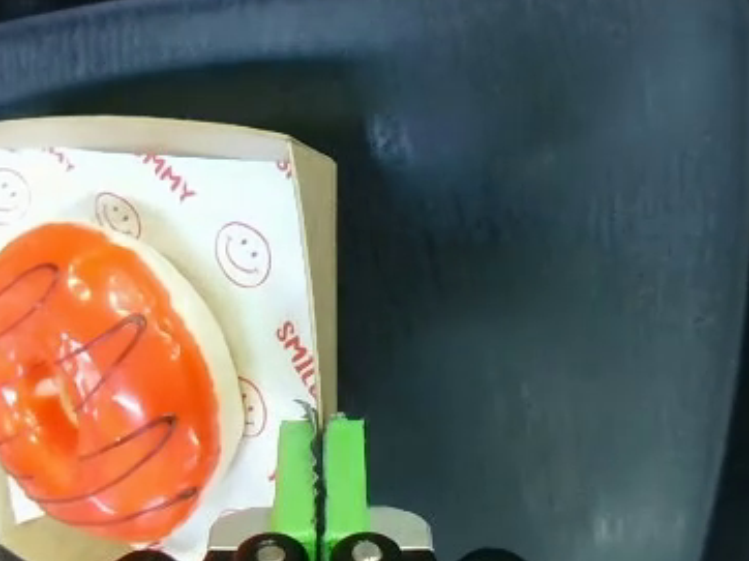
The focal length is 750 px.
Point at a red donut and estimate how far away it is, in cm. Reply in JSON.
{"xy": [87, 381], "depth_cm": 17.5}
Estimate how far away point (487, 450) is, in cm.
23.9
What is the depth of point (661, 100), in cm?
19.4
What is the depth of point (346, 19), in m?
0.201
